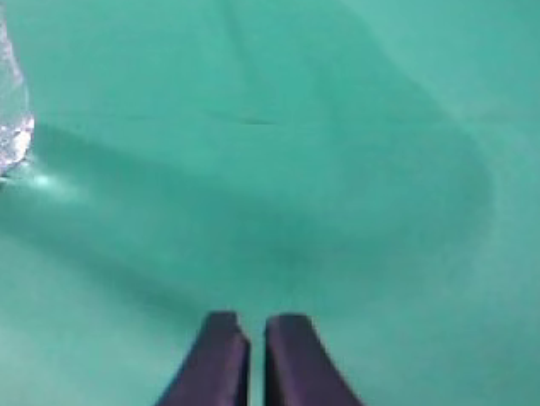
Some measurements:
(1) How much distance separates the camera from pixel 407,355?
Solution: About 29.1 centimetres
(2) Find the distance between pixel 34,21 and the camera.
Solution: About 46.0 centimetres
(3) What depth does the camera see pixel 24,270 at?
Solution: About 32.3 centimetres
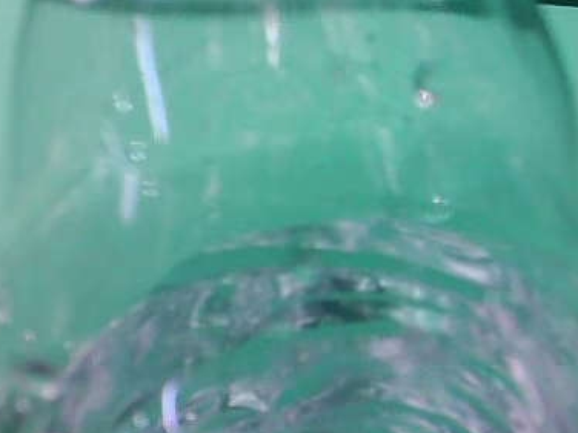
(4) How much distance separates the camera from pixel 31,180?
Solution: About 31.5 centimetres
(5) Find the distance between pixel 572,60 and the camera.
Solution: About 35.7 centimetres
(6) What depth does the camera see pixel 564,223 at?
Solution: About 26.3 centimetres
